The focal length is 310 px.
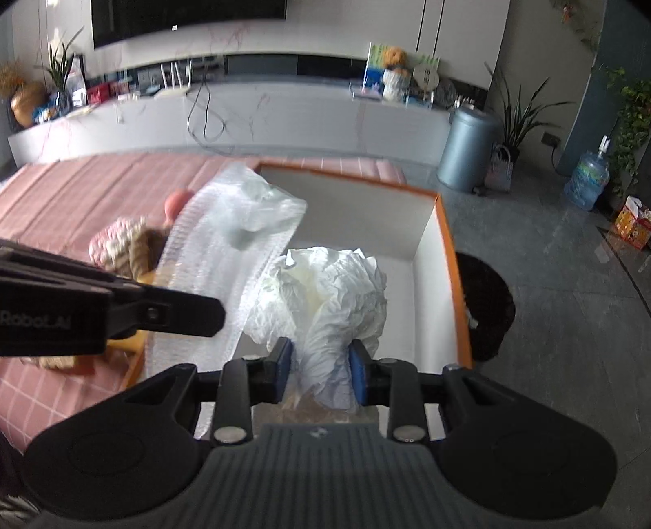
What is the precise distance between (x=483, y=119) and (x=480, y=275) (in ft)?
2.955

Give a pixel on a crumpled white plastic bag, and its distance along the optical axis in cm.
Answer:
(334, 293), 14.2 cm

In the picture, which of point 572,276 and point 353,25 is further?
point 353,25

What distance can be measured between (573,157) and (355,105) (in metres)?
1.640

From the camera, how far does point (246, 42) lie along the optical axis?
131.0 cm

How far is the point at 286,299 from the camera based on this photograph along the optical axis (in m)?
0.145

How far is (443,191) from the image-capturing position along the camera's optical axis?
1.395 metres

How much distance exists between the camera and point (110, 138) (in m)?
1.430

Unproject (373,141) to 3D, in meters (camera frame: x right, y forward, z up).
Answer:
(0.250, 1.485, 0.637)

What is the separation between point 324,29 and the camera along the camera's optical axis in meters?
1.259

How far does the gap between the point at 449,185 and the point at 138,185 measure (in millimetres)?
1390

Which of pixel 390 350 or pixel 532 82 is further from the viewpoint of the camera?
pixel 532 82

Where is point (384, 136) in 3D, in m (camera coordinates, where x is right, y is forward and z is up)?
(0.301, 1.462, 0.658)

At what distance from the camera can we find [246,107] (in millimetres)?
1371

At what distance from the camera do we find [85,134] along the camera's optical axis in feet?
4.520

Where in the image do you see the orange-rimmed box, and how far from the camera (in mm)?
(444, 228), 286 mm

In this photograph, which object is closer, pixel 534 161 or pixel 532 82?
pixel 532 82

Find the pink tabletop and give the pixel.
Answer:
[60, 203]

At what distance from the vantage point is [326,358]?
12.5 centimetres

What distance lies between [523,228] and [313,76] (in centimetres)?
136.7
